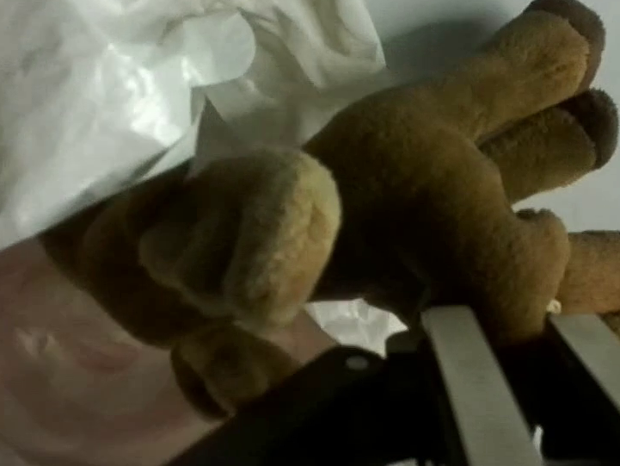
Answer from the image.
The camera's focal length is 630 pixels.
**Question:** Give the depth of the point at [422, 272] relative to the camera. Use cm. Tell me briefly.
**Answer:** Somewhere near 14.0cm.

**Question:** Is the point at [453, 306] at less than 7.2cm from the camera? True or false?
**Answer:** False.

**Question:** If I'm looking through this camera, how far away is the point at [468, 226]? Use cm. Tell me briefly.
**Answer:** It's roughly 13.3cm from the lens.

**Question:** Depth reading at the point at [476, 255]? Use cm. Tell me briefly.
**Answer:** About 13.1cm.

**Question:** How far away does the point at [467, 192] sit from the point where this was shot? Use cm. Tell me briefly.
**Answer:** It's 13.6cm away.

